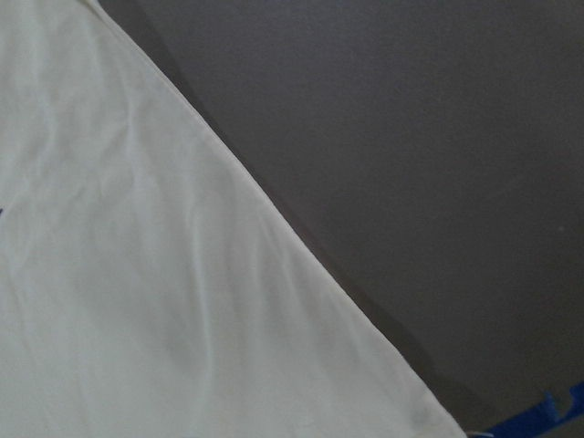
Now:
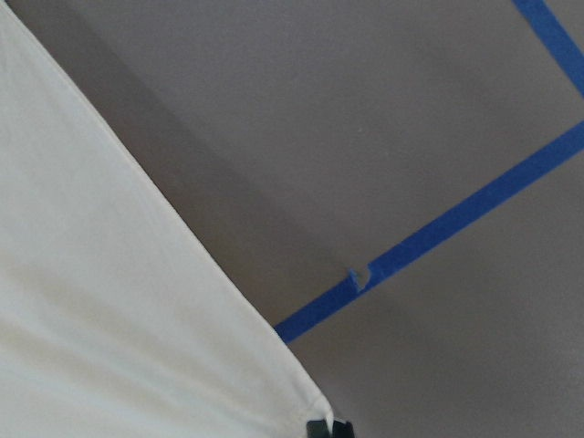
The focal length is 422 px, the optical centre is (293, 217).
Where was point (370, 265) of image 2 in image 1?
[573, 390]
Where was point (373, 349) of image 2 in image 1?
out of view
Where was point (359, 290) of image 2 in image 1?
[557, 419]
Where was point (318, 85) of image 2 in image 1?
[505, 176]
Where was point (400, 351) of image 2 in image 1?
out of view
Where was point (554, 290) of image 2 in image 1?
out of view
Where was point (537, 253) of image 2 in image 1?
out of view
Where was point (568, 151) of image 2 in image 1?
out of view
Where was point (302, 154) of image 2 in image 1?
[485, 255]
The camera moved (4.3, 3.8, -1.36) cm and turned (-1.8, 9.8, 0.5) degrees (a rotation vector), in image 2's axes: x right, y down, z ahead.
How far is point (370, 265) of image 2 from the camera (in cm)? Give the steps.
Same point in image 1: (573, 390)
Lens distortion: small
Without the rotation = (573, 390) rotated by (1.8, -9.8, -0.5) degrees = (478, 358)
Parallax in x = 478 - 370 = 108 px
Pixels from centre = 478 - 293 = 185 px
Depth = (focal length · move right - pixels from centre · move ahead) / parallax = (422 · 4.3 - 185 · (-1.36)) / 108 = (1814.6 - (-251.6)) / 108 = 2066.2 / 108 = 19.1 cm
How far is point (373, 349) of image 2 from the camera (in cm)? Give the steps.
Same point in image 1: out of view, so can't triangulate
Estimated depth ≈ 19.2 cm
